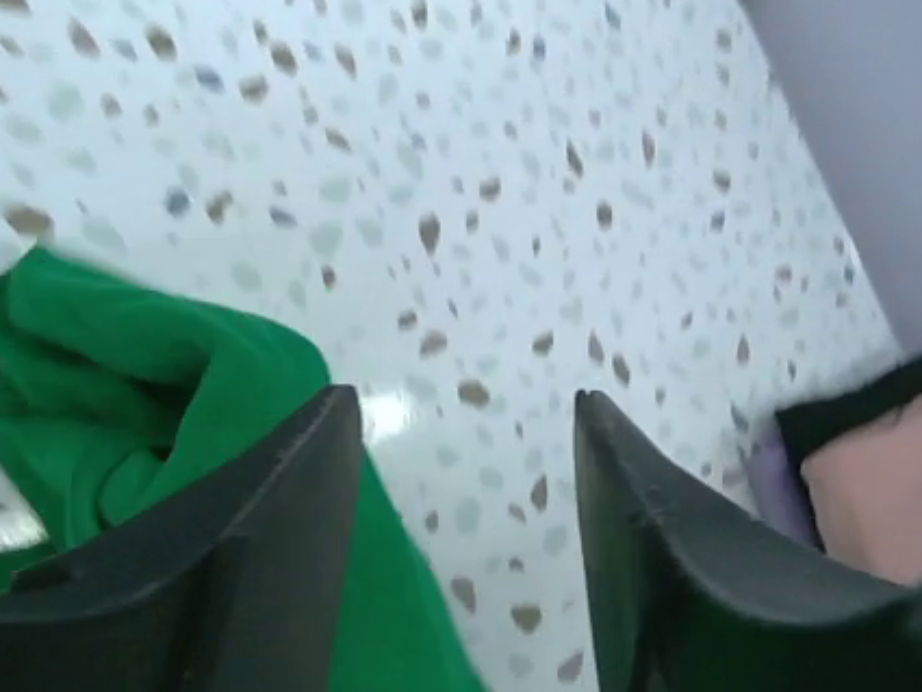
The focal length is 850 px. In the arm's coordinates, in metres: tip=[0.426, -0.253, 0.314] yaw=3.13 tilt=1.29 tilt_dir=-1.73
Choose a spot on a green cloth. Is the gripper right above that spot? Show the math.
Green cloth: pixel (133, 389)
Going straight down, the gripper lands at: (181, 550)
Gap right in the image: about -0.037 m
Gap up in the image: about 0.060 m
Image right, in the arm's axes = (cos(yaw), sin(yaw)) = (cos(3.13), sin(3.13)) = (-1.000, 0.012)
Image up, in the arm's axes = (-sin(yaw), cos(yaw)) = (-0.012, -1.000)
Move = gap right * image right + gap up * image up = -0.037 * (-1.000, 0.012) + 0.060 * (-0.012, -1.000) = (0.036, -0.060) m
New position = tip + move = (0.426, -0.253) + (0.036, -0.060) = (0.462, -0.313) m
Length of the move = sqrt(0.036^2 + (-0.060)^2) = 0.070 m
Lined up (within 0.02 m)? 0.070 >= 0.02, so no
